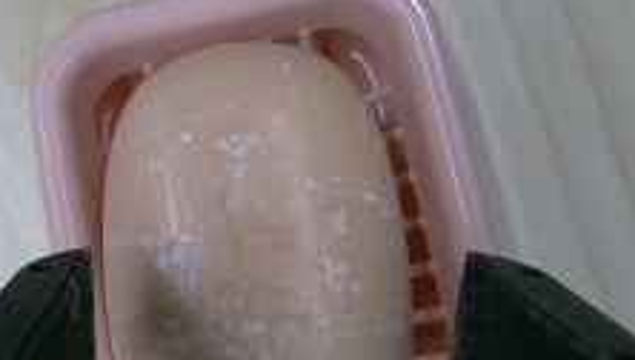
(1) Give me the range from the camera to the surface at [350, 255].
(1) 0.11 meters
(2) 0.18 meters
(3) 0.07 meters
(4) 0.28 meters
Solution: 1
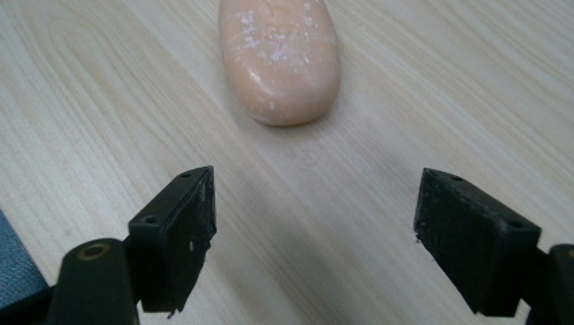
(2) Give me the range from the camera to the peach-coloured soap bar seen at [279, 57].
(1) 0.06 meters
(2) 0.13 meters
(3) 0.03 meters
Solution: 2
